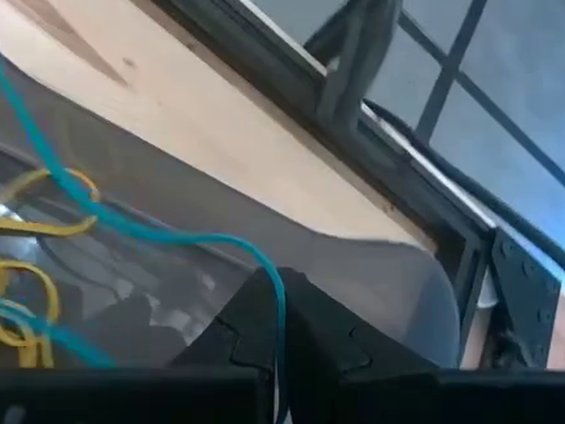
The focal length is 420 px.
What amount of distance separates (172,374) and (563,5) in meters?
2.996

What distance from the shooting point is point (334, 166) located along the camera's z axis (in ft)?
0.785

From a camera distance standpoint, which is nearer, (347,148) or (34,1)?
(34,1)

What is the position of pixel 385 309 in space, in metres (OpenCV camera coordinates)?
(0.055, 0.053, 0.235)

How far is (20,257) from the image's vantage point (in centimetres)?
15.1

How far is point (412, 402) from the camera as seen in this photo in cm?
4.2

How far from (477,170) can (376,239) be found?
164.0cm

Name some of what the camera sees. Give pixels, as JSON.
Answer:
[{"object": "teal rubber band", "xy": [130, 227]}]

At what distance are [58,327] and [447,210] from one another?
0.693 feet

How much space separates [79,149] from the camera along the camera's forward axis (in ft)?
0.560

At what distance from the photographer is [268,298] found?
85mm

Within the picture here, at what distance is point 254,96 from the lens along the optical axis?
0.223 meters

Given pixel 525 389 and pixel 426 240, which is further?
pixel 426 240

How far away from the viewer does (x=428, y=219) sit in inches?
10.11

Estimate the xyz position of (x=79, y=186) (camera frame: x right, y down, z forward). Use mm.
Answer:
(-85, -11, 168)

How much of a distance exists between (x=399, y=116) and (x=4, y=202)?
1.540 metres

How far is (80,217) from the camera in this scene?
165 mm

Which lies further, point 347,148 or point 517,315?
point 517,315
